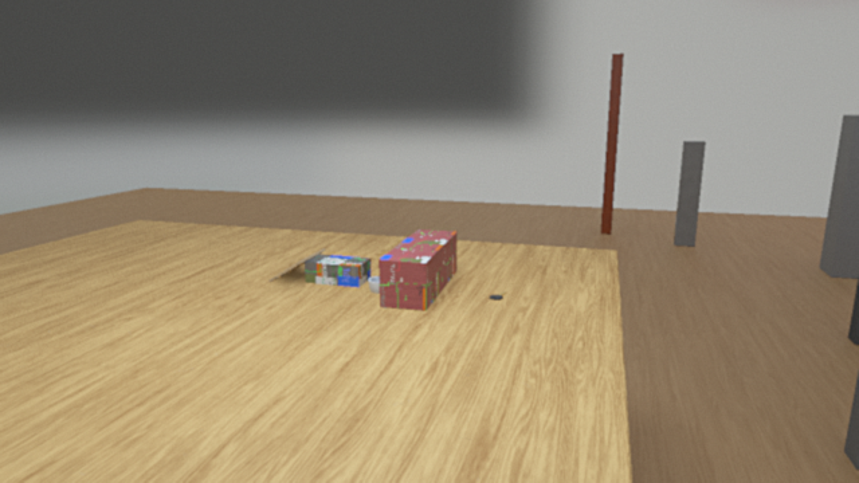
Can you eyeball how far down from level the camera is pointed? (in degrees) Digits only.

13

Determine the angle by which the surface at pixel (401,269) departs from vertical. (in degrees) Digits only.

0

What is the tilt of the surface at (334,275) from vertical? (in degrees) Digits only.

0

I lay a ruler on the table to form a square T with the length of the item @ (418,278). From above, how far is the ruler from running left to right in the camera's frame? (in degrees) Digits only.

15

